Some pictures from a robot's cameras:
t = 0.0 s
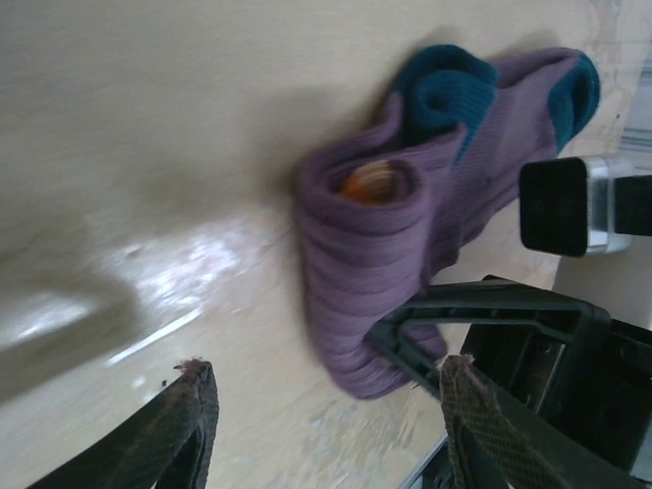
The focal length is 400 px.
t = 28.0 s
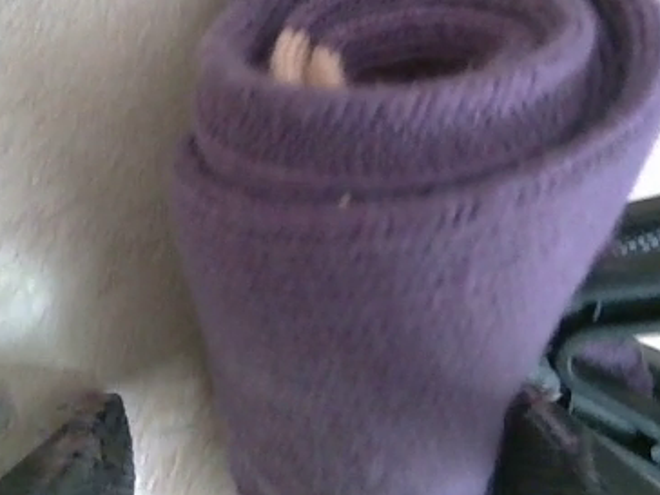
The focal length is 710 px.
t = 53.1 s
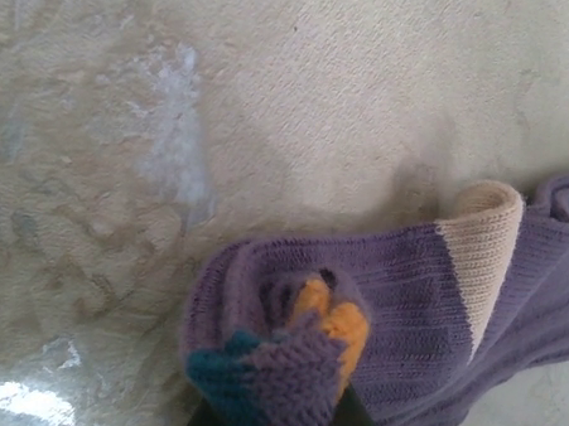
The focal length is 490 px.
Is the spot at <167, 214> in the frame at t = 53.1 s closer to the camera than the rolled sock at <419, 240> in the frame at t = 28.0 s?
No
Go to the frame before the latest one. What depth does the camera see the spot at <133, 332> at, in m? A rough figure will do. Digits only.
0.10
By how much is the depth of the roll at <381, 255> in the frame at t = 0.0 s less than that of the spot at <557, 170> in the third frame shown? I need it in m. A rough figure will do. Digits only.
0.07
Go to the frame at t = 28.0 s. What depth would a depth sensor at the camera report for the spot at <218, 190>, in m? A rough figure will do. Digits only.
0.07
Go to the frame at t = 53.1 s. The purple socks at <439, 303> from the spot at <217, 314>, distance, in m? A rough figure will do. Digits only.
0.07
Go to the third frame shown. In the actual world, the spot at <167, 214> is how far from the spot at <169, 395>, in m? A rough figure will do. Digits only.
0.04
